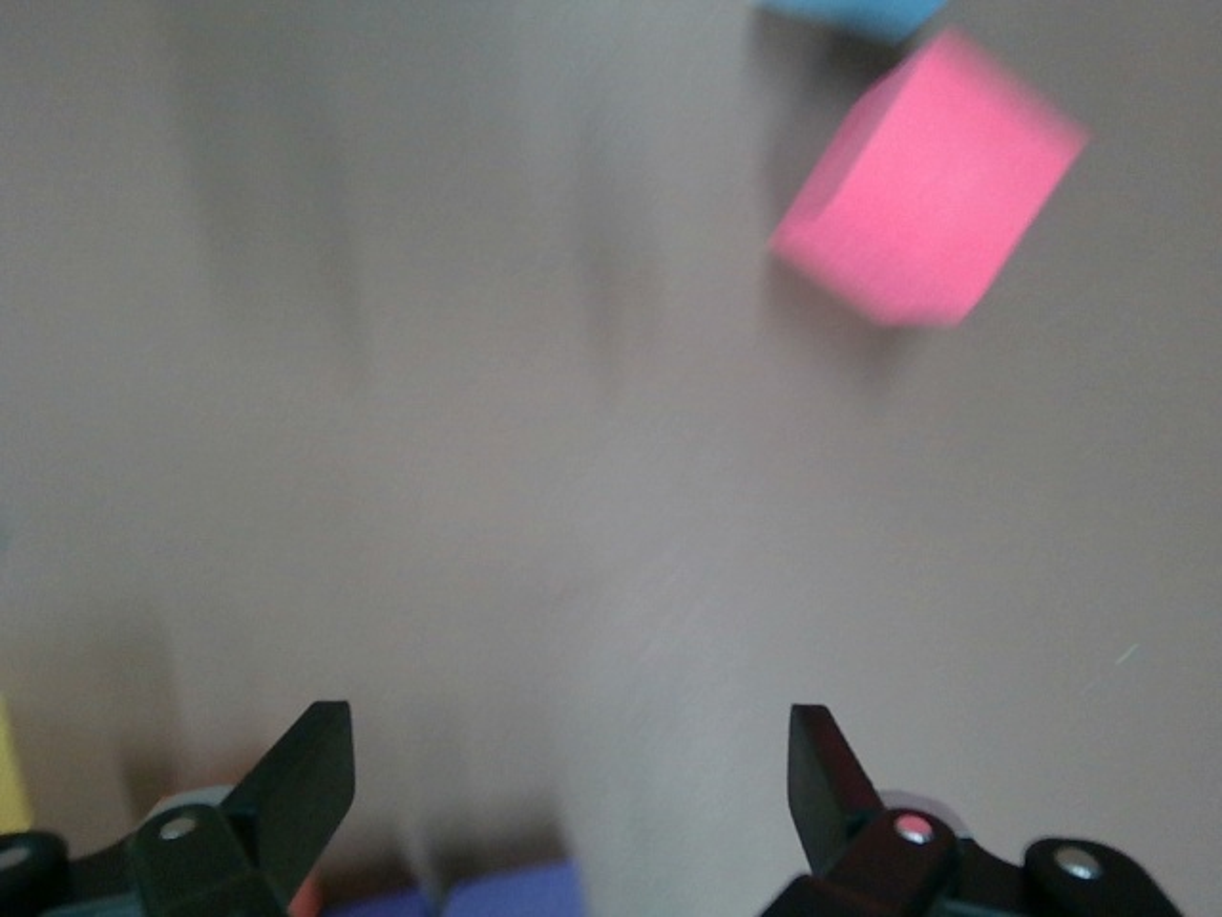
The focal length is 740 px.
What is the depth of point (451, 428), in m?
0.294
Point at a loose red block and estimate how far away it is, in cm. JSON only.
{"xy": [928, 178], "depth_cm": 23.1}
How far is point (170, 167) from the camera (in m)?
0.268
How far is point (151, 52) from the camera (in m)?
0.261
